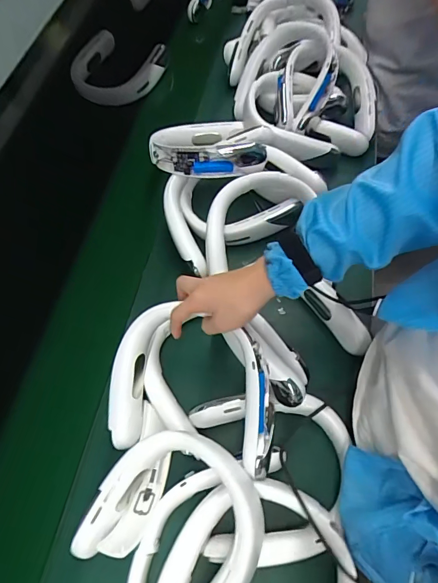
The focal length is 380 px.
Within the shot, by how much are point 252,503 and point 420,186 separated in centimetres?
36.4

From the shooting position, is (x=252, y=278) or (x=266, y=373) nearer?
(x=252, y=278)

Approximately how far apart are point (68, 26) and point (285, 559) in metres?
1.648

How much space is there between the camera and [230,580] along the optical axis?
38.4cm

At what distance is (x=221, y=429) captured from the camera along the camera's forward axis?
1.710 feet

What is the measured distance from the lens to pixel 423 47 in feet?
2.518

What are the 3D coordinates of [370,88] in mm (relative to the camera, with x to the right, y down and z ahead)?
(342, -458, 859)

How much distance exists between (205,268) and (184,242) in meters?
0.057

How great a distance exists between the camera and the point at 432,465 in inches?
11.92

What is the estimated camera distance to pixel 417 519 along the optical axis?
0.312 m

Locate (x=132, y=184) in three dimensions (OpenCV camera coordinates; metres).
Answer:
(-0.240, -0.297, 1.059)

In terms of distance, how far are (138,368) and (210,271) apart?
20.5 centimetres

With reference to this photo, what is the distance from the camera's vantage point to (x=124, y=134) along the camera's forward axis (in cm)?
93.1

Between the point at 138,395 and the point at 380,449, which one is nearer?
the point at 380,449

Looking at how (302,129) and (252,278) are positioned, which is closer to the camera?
(252,278)

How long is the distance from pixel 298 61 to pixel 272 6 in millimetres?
158

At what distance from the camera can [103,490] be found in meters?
0.452

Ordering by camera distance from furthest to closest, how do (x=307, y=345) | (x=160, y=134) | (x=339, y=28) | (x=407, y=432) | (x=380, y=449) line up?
1. (x=339, y=28)
2. (x=160, y=134)
3. (x=307, y=345)
4. (x=380, y=449)
5. (x=407, y=432)

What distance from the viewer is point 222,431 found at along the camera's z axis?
52.2 centimetres

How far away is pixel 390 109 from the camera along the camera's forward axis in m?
0.919

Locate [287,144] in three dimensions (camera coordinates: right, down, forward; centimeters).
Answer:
(13.1, -28.0, 72.4)

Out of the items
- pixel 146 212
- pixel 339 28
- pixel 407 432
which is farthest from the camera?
pixel 146 212

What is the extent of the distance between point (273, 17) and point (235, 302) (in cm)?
79.6
